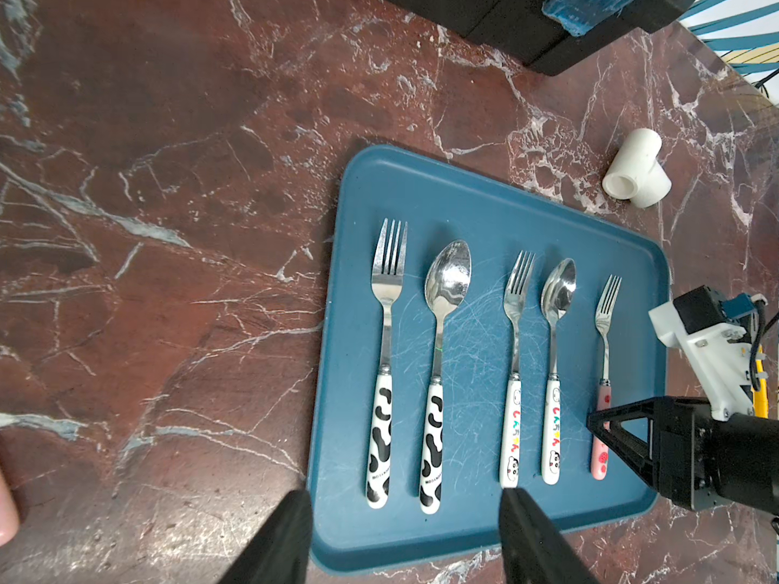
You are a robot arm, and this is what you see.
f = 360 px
With respect to the fingers, the fork located at (x=389, y=259) is located on the left.
To center on the spoon located at (x=446, y=283), the arm must translate right.
The spoon located at (x=446, y=283) appears at a camera distance of 10.3 inches.
